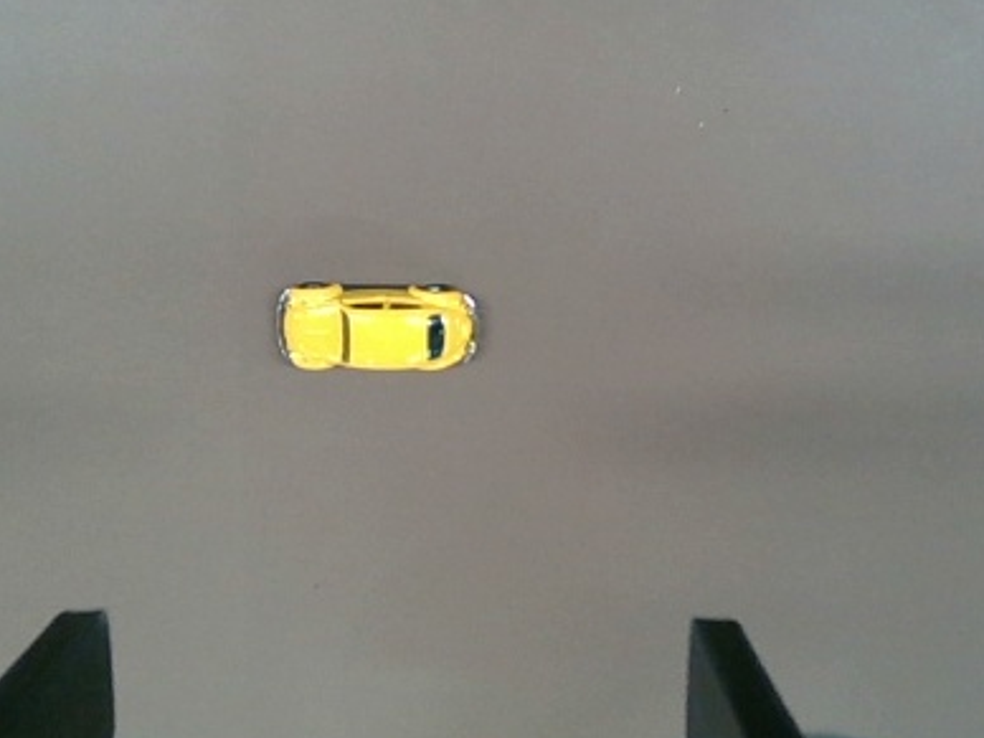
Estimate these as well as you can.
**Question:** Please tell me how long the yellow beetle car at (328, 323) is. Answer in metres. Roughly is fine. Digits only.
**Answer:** 0.11

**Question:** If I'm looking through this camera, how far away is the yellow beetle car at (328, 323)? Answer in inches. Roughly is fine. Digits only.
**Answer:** 21

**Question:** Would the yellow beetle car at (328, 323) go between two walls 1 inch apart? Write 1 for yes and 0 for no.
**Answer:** 0

